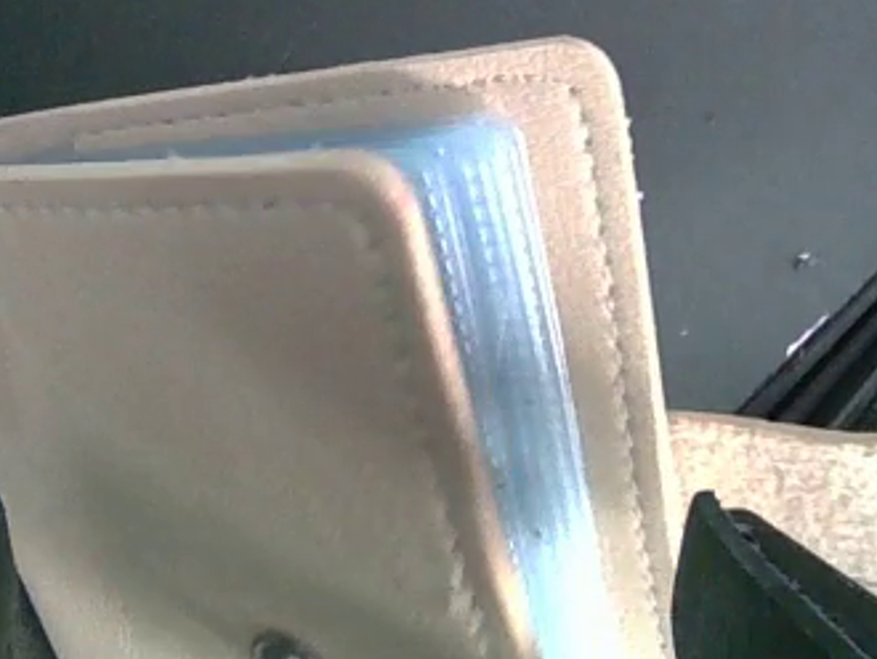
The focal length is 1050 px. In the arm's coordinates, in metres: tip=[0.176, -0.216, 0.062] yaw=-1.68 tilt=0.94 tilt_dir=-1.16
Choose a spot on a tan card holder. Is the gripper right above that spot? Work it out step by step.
Tan card holder: at (192, 362)
Where the gripper would land: (347, 559)
Error right in the picture ≈ -0.013 m
Error up in the picture ≈ 0.019 m
Picture right, in the arm's axes = (cos(yaw), sin(yaw)) = (cos(-1.68), sin(-1.68)) = (-0.109, -0.994)
Picture up, in the arm's axes = (-sin(yaw), cos(yaw)) = (0.994, -0.109)
Move = error right · picture right + error up · picture up = -0.013 · (-0.109, -0.994) + 0.019 · (0.994, -0.109) = (0.020, 0.011) m
Goal = tip + move = (0.176, -0.216) + (0.020, 0.011) = (0.196, -0.205) m
Distance to move = √(0.020² + 0.011²) = 0.023 m
Lined up (within 0.02 m)? 0.023 ≥ 0.02, so no
